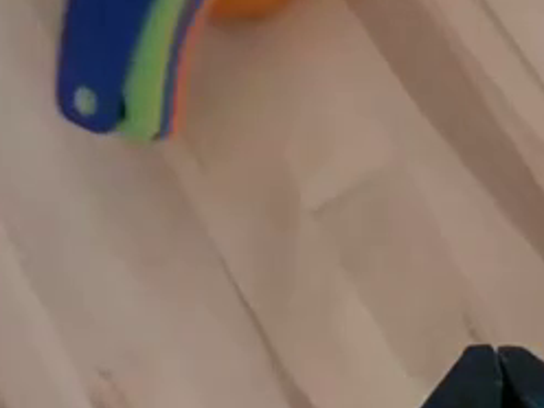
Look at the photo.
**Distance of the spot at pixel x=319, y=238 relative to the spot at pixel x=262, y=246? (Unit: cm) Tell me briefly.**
The distance is about 2.7 cm.

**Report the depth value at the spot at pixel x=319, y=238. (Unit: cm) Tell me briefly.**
I'd say 32.4 cm.

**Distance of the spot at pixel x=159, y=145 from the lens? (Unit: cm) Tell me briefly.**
Around 35.8 cm.

